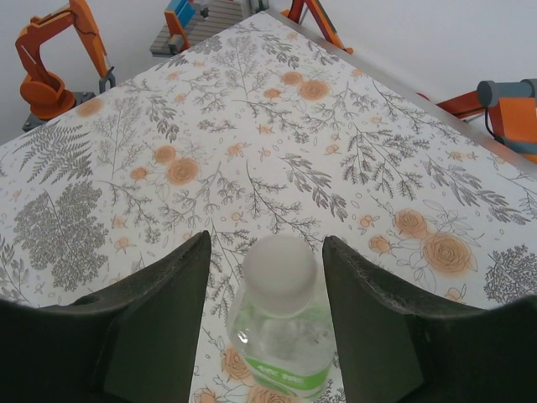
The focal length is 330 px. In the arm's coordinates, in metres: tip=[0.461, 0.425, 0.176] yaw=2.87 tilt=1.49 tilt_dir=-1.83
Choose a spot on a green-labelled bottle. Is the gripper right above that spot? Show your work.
Green-labelled bottle: at (281, 340)
Spot straight below the gripper: (292, 331)
Error right in the image ≈ 0.002 m
Error up in the image ≈ -0.032 m
Image right, in the arm's axes = (cos(yaw), sin(yaw)) = (cos(2.87), sin(2.87)) = (-0.963, 0.268)
Image up, in the arm's axes = (-sin(yaw), cos(yaw)) = (-0.268, -0.963)
Move = error right · image right + error up · image up = 0.002 · (-0.963, 0.268) + (-0.032) · (-0.268, -0.963) = (0.007, 0.031) m
Goal = tip + move = (0.461, 0.425) + (0.007, 0.031) = (0.468, 0.456) m
Distance to move = √(0.007² + 0.031²) = 0.032 m
Lined up (within 0.02 m)? 0.032 ≥ 0.02, so no
